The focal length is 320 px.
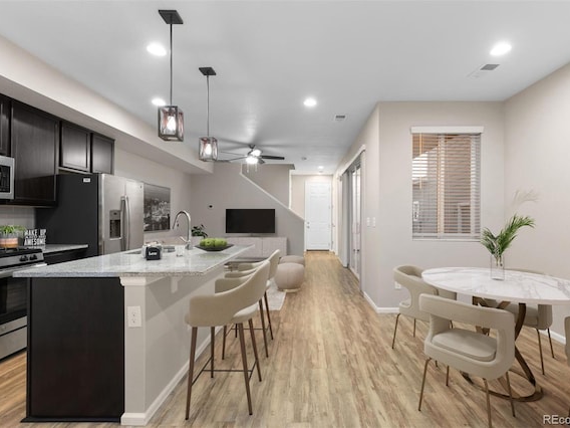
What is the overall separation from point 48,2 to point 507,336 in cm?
364

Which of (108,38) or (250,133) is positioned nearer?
(108,38)

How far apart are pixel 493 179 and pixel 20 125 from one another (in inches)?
213

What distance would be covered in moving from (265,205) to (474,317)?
22.6 ft

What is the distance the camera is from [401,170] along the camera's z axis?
422 cm

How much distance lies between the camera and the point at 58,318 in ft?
6.64

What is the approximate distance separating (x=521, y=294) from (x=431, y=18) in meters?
2.05

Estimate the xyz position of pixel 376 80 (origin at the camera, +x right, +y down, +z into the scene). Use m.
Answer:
(1.01, -1.47, 3.56)

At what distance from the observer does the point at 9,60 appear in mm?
2741

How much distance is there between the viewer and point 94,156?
4305mm

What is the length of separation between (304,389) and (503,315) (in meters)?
1.44

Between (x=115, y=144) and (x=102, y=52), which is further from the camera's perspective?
(x=115, y=144)

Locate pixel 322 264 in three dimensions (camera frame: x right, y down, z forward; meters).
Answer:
(0.99, 1.34, 8.54)

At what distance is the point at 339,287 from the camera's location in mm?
5877

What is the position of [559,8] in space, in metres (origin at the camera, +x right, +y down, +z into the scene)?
(1.99, -1.49, 2.33)

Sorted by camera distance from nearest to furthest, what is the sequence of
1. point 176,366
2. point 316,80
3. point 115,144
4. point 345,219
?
point 176,366 → point 316,80 → point 115,144 → point 345,219

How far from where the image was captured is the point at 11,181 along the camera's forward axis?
3.04m

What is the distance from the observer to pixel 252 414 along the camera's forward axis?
209 cm

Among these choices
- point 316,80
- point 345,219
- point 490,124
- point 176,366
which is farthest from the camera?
point 345,219

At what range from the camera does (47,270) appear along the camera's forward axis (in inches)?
78.0

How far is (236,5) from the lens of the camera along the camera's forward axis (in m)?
2.30

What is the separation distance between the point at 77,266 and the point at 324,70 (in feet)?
9.18

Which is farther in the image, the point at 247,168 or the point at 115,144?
the point at 247,168
